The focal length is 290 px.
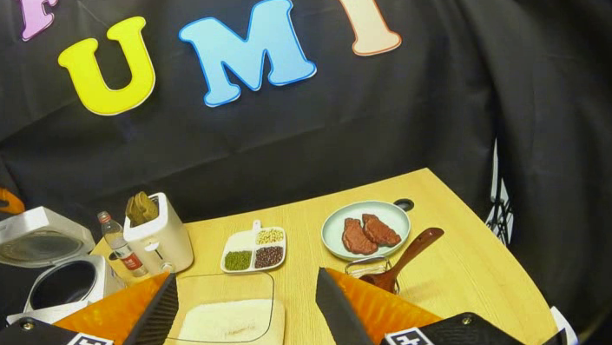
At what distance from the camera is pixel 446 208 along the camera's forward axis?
0.621 meters

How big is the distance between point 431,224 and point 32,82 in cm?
130.6

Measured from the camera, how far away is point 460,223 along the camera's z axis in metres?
0.558

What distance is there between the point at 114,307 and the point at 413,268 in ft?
1.694

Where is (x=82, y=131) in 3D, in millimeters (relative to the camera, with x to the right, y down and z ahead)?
(-724, -149, 699)

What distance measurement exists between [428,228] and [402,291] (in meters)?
0.180

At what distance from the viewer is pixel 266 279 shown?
0.539 metres

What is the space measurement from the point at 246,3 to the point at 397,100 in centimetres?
56.2

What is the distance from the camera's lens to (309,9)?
70.9 centimetres

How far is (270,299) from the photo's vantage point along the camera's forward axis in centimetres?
48.3

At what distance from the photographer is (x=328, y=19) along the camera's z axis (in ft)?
2.386

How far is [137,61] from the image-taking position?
665 mm

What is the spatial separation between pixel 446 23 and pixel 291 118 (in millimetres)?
659

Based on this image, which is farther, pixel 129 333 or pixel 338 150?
pixel 338 150

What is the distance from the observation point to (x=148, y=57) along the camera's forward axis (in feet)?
2.199

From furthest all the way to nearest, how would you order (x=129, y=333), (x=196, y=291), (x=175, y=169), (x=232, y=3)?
(x=175, y=169) > (x=232, y=3) > (x=196, y=291) > (x=129, y=333)

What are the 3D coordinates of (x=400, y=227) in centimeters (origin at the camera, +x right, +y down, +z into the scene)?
(21.5, 13.6, 59.3)

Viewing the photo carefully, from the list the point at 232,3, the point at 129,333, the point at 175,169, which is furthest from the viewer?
the point at 175,169

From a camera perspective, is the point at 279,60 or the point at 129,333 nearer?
the point at 129,333

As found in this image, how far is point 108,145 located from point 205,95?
38.3 centimetres

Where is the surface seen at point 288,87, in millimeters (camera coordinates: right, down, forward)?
(-44, -281, 790)

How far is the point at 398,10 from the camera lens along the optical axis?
0.724 meters

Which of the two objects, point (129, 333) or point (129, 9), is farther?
point (129, 9)
